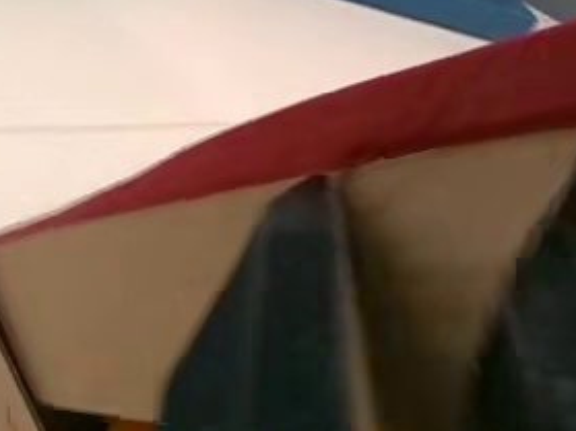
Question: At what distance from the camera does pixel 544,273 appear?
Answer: 2.7 inches

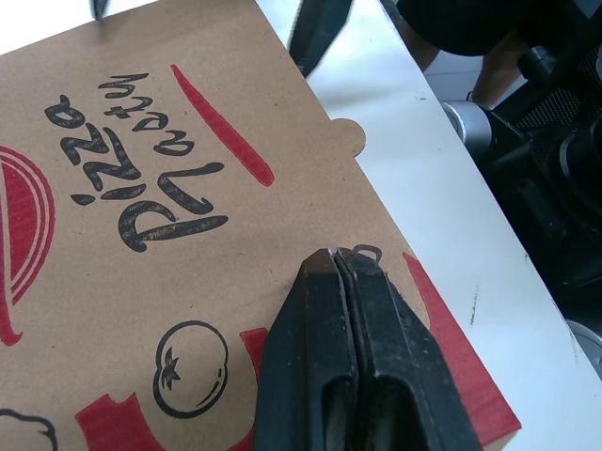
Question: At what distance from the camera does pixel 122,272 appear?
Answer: 4.0 inches

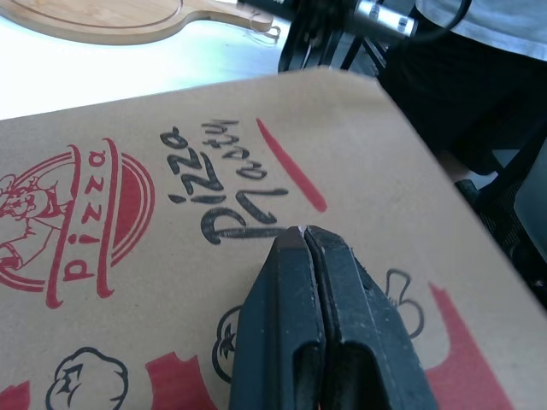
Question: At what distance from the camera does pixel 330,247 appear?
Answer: 3.0 inches

